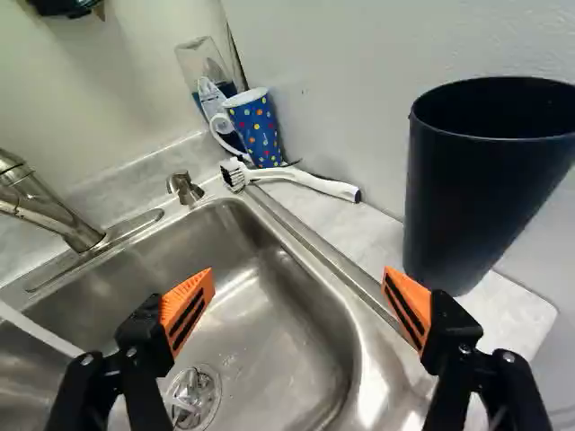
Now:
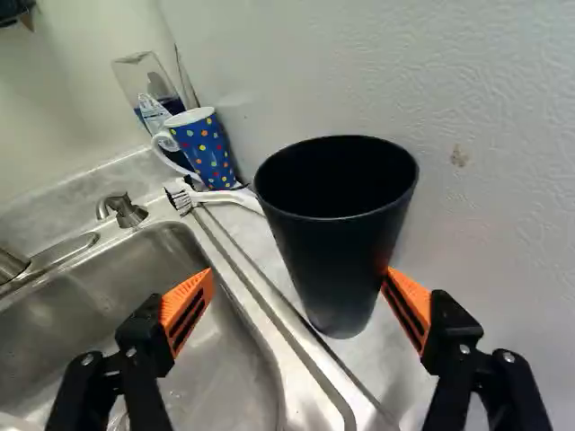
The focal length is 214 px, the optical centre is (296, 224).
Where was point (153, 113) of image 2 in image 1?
[210, 97]
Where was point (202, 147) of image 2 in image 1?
[257, 126]
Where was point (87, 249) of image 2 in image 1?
[155, 222]
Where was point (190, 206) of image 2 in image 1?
[243, 184]
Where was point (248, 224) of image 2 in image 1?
[302, 197]
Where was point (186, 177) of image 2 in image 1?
[239, 157]
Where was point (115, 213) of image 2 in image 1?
[177, 190]
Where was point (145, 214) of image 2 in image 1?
[202, 192]
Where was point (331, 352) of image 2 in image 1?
hidden
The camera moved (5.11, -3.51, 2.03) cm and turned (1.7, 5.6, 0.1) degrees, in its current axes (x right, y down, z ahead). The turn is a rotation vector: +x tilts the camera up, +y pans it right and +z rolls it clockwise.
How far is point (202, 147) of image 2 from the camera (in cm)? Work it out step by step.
Same point in image 1: (257, 126)
Lens distortion: small
With the camera's turn undone = (257, 126) rotated by (-1.7, -5.6, -0.1) degrees = (235, 132)
Shift in x = 235 - 202 = 33 px
Pixels from centre = 235 - 296 = -61 px
Depth = (focal length * move right - pixels from centre * move ahead) / shift = (214 * 5.11 - (-61) * 2.03) / 33 = (1093.54 - (-123.83)) / 33 = 1217.37 / 33 = 36.9 cm
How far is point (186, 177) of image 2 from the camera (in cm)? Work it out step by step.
Same point in image 1: (239, 157)
Lens distortion: small
With the camera's turn undone = (239, 157) rotated by (-1.7, -5.6, -0.1) degrees = (216, 162)
Shift in x = 216 - 186 = 30 px
Pixels from centre = 216 - 296 = -80 px
Depth = (focal length * move right - pixels from centre * move ahead) / shift = (214 * 5.11 - (-80) * 2.03) / 30 = (1093.54 - (-162.4)) / 30 = 1255.94 / 30 = 41.9 cm
